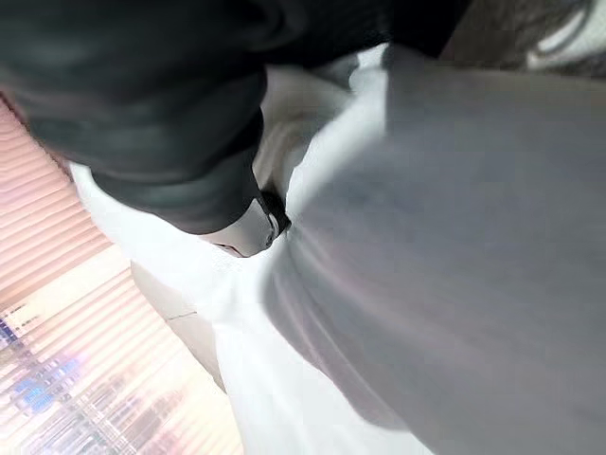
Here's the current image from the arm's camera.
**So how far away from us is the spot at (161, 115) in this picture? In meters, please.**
0.061 m

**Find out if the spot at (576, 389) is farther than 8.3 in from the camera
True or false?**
false

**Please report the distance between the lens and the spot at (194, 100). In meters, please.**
0.064 m

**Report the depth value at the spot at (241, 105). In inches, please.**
2.8 in

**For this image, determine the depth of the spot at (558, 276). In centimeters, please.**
9.3 cm

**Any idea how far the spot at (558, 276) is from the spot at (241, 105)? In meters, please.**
0.106 m

